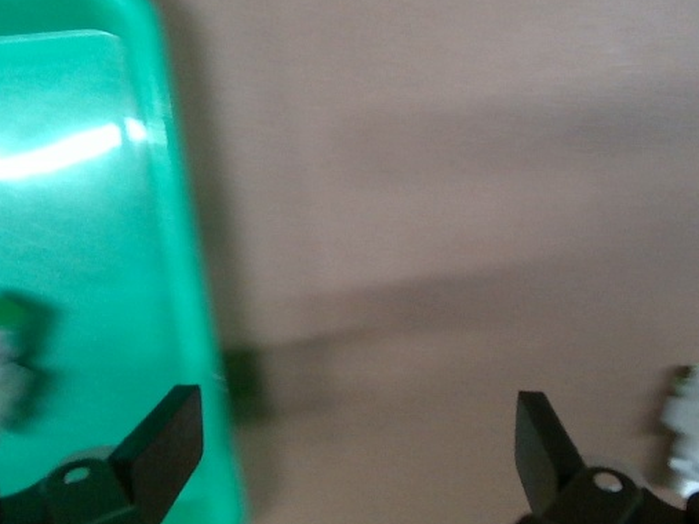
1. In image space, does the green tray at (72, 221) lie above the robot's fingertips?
Yes.
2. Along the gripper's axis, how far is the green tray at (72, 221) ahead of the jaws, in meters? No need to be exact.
About 0.06 meters along the axis.
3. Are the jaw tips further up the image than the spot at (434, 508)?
Yes.
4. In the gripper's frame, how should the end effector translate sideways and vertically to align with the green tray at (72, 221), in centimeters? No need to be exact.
Go 13 centimeters to the left and 6 centimeters up.
